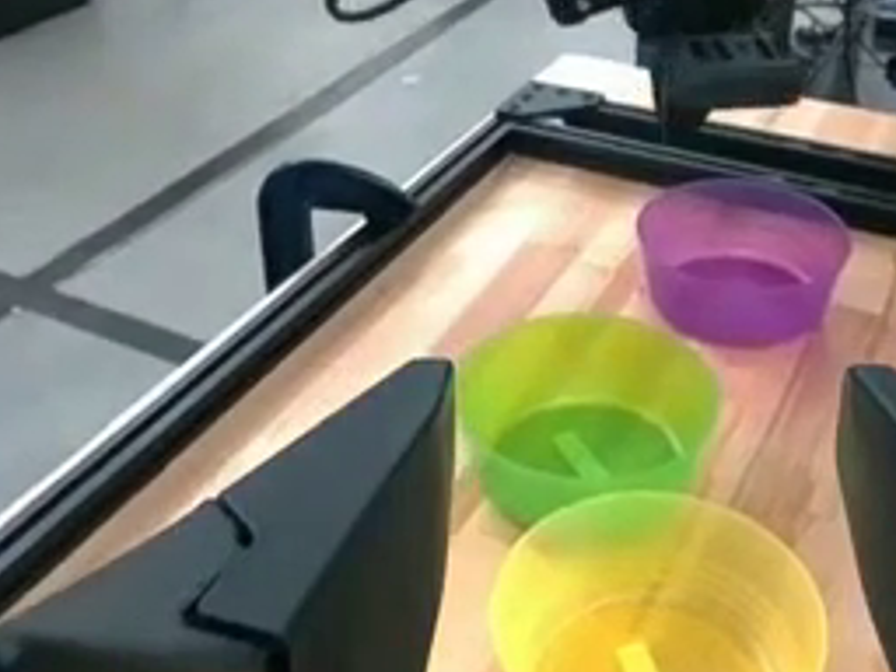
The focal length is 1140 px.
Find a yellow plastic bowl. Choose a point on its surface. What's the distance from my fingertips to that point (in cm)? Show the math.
Where the fingertips would meet: at (669, 422), depth: about 11.0 cm
Yellow plastic bowl: at (663, 617), depth: about 44.6 cm
Ahead = object depth - fingertip depth = 44.6 - 11.0 = 33.6 cm
Right of the fingertips: about 2.9 cm
Down from the fingertips: about 13.6 cm
Distance = sqrt(ahead^2 + right^2 + down^2) = sqrt(33.6^2 + 2.9^2 + 13.6^2) = 36.4 cm
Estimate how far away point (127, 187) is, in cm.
249.1
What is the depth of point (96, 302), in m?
2.112
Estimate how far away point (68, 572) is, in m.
0.466
